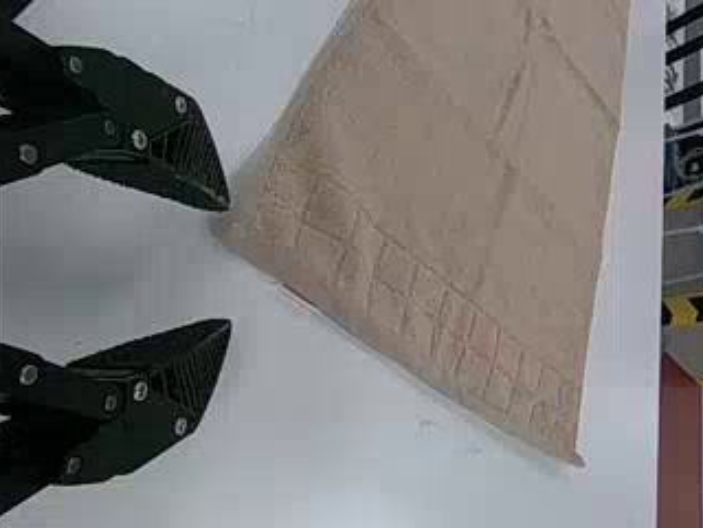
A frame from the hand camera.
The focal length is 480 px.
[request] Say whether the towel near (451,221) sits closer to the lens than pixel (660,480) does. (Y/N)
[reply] Y
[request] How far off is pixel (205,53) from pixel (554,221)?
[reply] ~32.7 cm
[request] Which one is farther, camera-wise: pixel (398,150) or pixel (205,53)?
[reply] pixel (398,150)
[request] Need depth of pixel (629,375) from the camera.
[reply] ~46.3 cm
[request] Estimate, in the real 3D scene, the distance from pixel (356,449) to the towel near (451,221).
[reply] ~17.5 cm
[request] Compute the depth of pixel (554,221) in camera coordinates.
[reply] ~43.4 cm
